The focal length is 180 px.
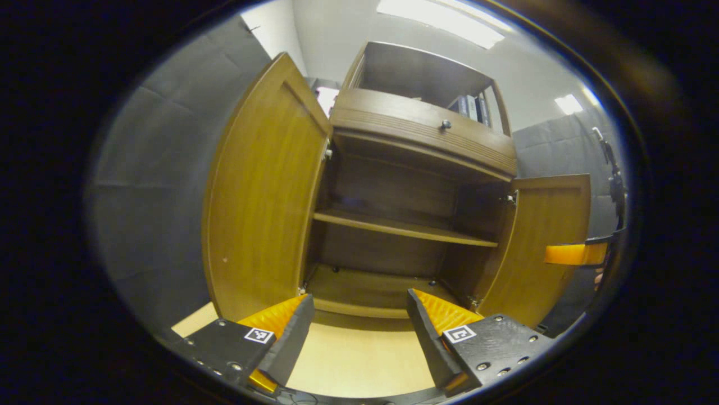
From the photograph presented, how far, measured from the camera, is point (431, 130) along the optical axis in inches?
11.92

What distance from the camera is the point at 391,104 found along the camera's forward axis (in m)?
0.302

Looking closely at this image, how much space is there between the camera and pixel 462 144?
0.304 m

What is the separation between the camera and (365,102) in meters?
0.299

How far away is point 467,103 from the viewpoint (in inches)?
14.24

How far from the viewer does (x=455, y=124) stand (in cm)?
30.7

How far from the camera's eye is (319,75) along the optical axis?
85.2 centimetres
